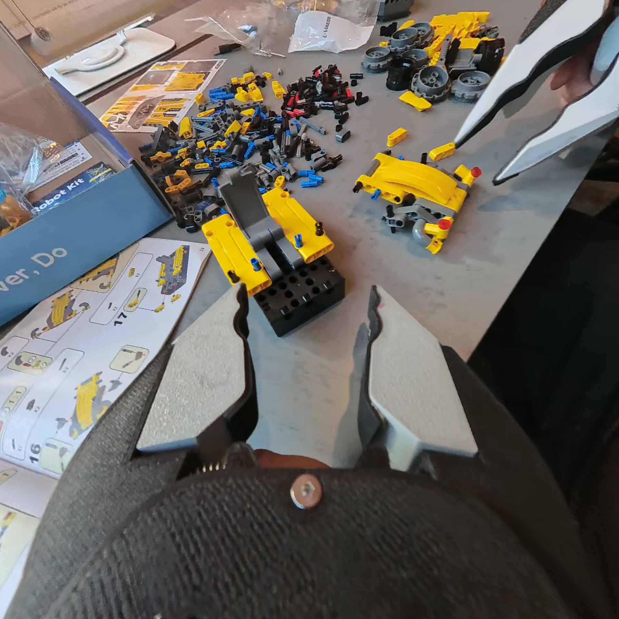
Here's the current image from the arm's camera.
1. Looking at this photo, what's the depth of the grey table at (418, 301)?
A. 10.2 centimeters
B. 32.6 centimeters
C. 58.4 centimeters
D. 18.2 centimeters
D
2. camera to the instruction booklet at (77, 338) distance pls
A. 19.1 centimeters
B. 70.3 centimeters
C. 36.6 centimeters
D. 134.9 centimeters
A
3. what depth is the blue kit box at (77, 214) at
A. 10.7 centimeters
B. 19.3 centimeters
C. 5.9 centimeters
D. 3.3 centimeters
B
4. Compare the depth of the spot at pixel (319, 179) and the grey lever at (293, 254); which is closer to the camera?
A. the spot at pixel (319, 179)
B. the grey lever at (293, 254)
B
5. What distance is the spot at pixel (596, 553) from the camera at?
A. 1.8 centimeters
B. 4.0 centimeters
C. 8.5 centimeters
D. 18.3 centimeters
D
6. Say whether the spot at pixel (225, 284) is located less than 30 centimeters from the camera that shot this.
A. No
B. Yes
B
